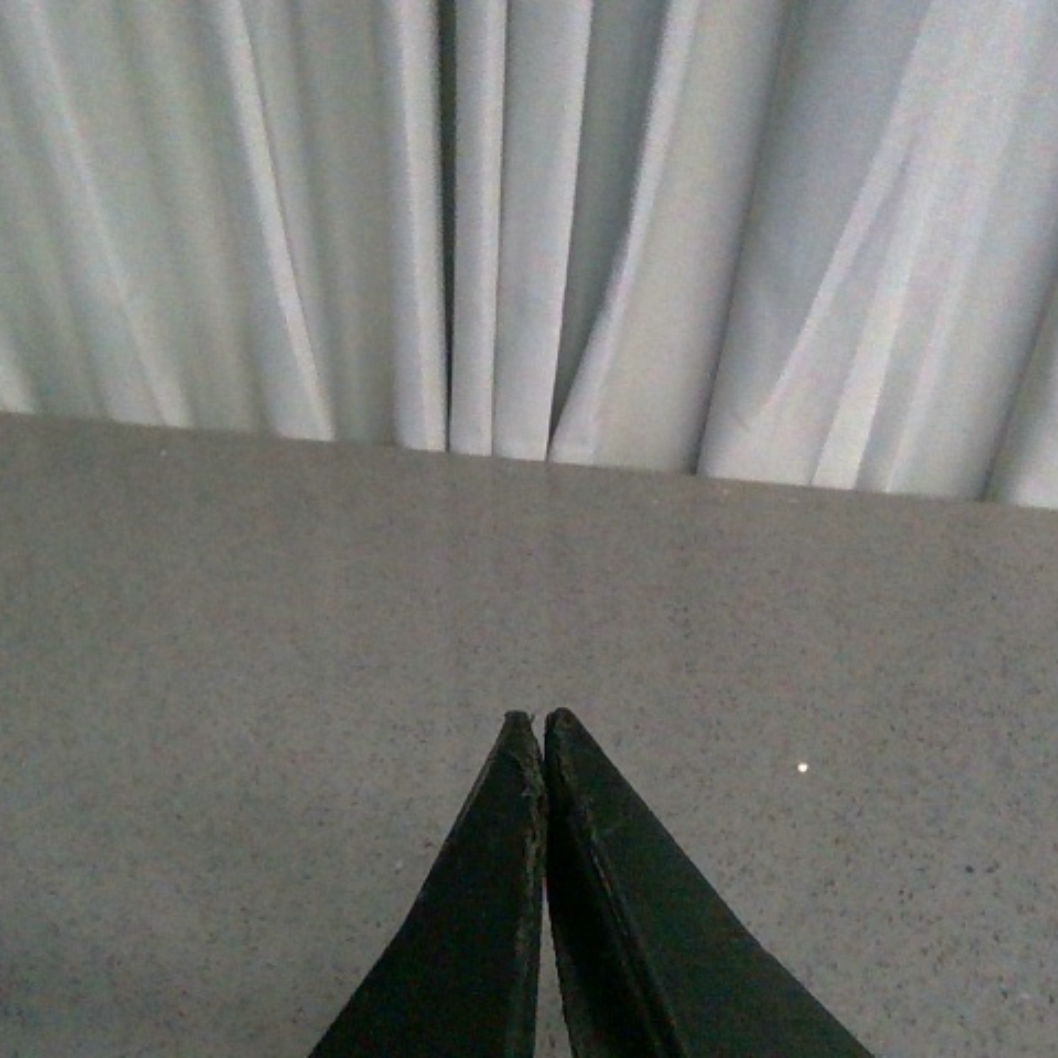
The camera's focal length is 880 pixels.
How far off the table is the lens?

12.2 in

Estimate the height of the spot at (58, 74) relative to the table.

9.8 in

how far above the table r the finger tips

9.2 in

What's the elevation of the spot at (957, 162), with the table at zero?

8.2 in

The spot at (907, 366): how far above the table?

3.5 in

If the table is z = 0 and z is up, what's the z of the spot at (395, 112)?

9.0 in

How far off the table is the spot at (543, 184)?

7.7 in

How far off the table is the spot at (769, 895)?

0.0 in

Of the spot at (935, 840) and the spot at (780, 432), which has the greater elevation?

the spot at (780, 432)

